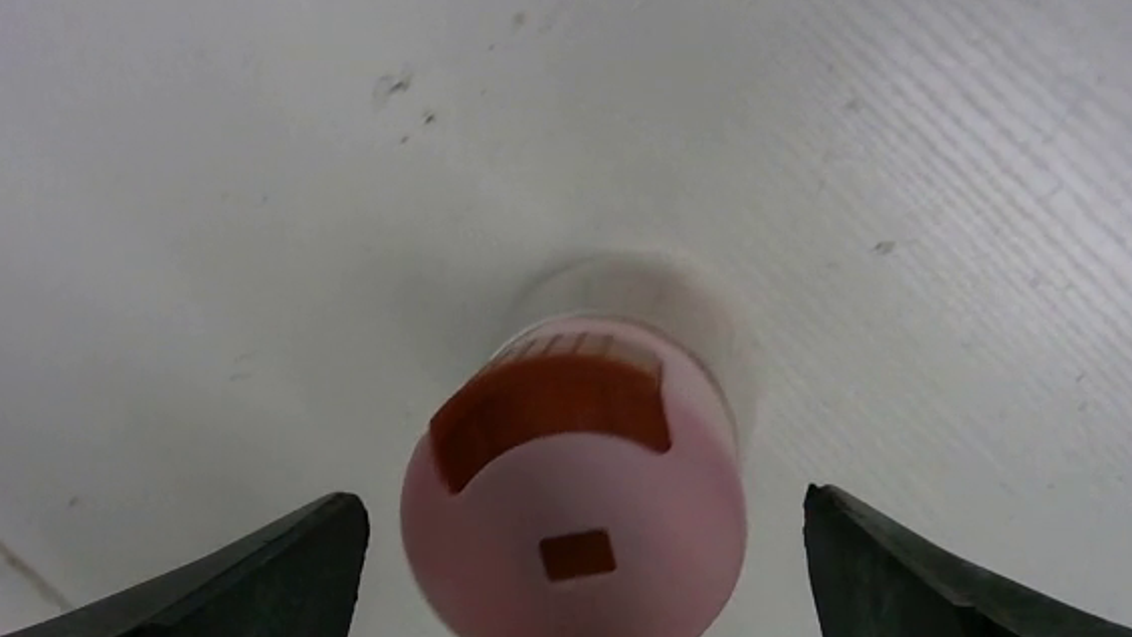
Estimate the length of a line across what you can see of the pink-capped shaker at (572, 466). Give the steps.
Physical span: about 4.4 cm
Edges: (411, 458), (739, 476)
Apparent span = sqrt((739 - 411)^2 + (476 - 458)^2) = 328 px
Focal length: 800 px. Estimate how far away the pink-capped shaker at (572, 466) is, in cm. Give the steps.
Depth = focal length * physical span / apparent span = 800 * 4.4 / 328 = 10.7 cm
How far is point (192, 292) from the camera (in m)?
0.213
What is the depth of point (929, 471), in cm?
20.6
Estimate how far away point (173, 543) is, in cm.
23.1
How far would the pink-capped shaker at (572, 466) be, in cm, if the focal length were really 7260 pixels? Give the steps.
Depth = focal length * physical span / apparent span = 7260 * 4.4 / 328 = 97.4 cm
